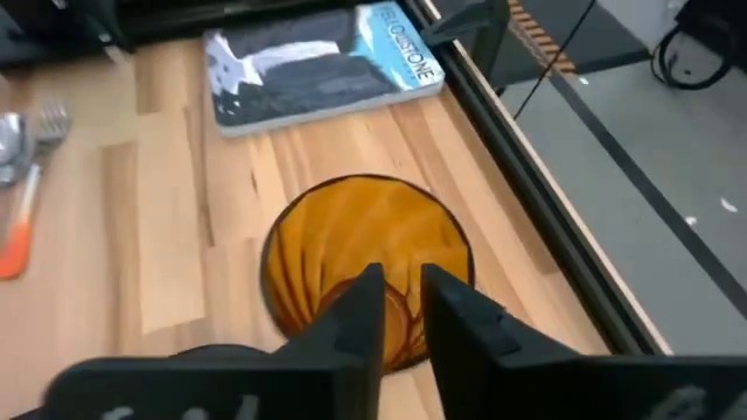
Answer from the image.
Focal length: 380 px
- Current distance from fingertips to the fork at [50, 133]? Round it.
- 38 cm
